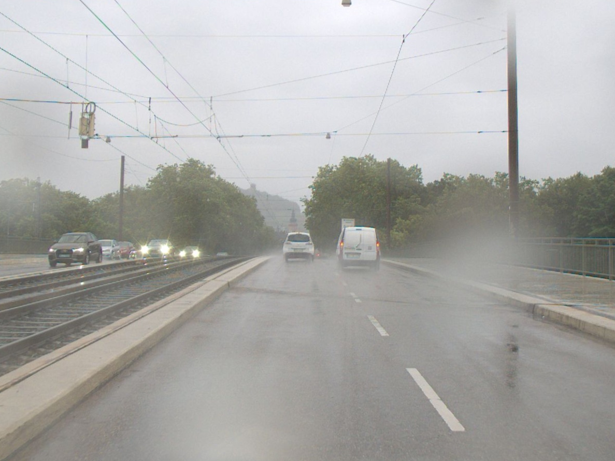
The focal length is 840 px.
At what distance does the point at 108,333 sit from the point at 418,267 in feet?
83.2

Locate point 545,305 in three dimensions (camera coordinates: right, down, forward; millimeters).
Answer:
(4542, 1374, 15883)

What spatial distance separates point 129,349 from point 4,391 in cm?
252

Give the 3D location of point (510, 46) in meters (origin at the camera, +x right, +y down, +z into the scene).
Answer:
(9.24, -7.99, 37.86)

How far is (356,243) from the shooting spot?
3403 cm

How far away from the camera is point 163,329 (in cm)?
1175

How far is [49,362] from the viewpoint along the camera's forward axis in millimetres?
8773

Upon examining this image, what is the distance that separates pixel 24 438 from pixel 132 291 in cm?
1527

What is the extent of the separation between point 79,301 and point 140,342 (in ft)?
26.6

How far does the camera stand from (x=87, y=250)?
41355 millimetres

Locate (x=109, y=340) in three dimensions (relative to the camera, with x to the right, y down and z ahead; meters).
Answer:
(-2.40, 1.27, 10.21)

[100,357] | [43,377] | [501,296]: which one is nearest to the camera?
[43,377]

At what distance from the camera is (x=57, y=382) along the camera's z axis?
752cm

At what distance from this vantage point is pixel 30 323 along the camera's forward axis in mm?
13709

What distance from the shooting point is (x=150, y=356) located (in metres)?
10.4

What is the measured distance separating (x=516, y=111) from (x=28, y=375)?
109 feet

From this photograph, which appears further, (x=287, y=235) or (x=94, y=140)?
(x=287, y=235)

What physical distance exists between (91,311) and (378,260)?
19585mm

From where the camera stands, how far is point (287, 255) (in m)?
47.4

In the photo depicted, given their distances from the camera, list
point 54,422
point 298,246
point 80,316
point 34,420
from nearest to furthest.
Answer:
1. point 34,420
2. point 54,422
3. point 80,316
4. point 298,246

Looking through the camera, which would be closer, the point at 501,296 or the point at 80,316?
the point at 80,316

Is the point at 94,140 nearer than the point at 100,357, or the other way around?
the point at 100,357

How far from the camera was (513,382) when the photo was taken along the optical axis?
8.66 m
